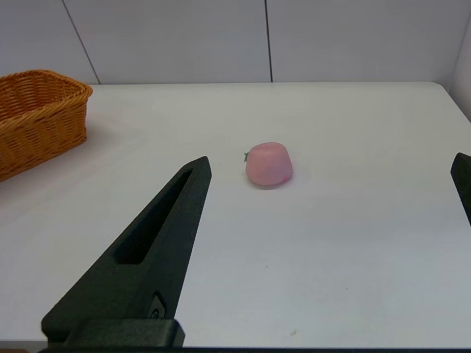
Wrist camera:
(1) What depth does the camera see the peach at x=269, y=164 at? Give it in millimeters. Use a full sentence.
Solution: The peach at x=269, y=164 has a depth from the camera of 427 mm.
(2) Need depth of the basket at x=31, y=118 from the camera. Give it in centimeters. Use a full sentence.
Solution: The depth of the basket at x=31, y=118 is 46.1 cm.
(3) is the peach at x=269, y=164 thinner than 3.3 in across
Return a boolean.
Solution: True
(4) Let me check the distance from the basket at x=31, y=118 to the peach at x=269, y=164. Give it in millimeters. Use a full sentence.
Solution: In the real scene, the basket at x=31, y=118 and the peach at x=269, y=164 are separated by 375 mm, point to point.
